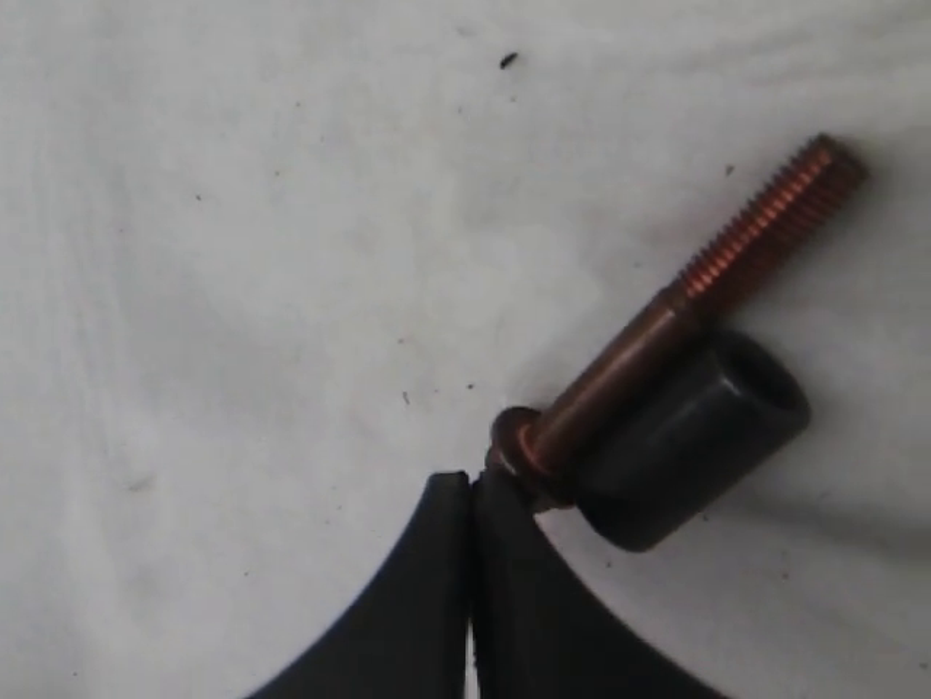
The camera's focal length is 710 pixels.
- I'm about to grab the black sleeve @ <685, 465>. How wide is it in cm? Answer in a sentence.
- In reality, the black sleeve @ <685, 465> is 1.7 centimetres wide.
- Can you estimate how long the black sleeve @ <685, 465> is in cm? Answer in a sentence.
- The physical length of the black sleeve @ <685, 465> comes to roughly 3.8 centimetres.
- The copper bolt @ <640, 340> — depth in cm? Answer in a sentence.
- The z-distance from the camera to the copper bolt @ <640, 340> is 10.6 centimetres.
